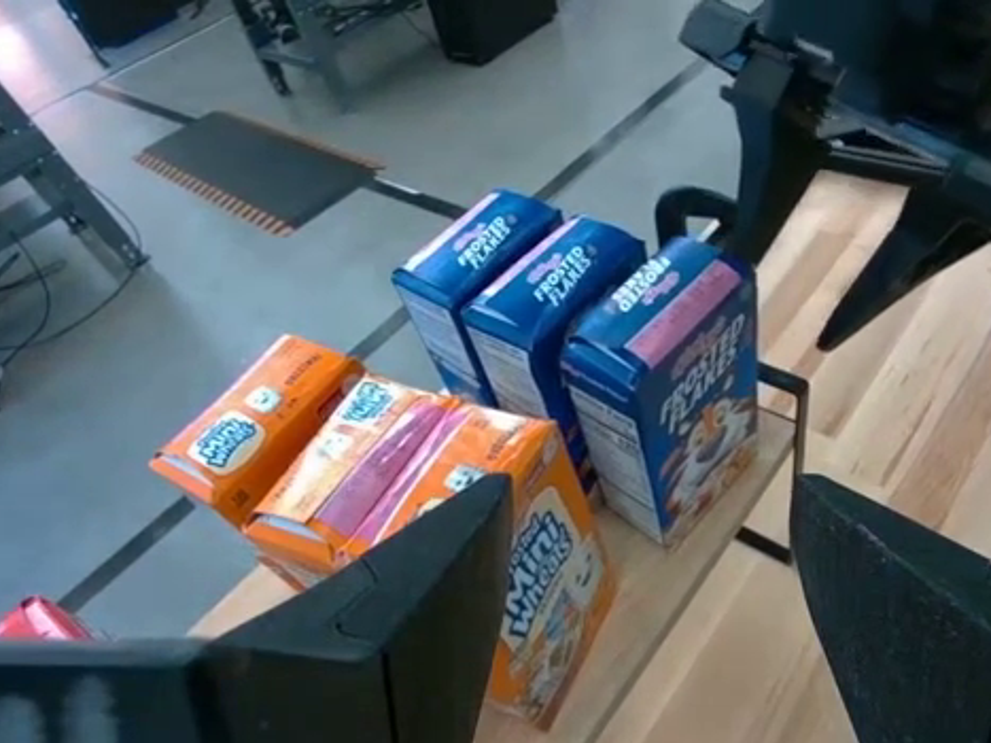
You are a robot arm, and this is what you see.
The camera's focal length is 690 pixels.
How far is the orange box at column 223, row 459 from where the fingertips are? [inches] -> roughly 7.5 in
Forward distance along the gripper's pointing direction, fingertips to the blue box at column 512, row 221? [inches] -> Roughly 8.5 in ahead of the tips.
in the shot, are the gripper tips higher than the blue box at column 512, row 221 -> No.
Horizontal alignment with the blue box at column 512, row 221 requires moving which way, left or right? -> Pretty sure it's left.
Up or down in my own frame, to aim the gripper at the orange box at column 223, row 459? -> Move the gripper down.
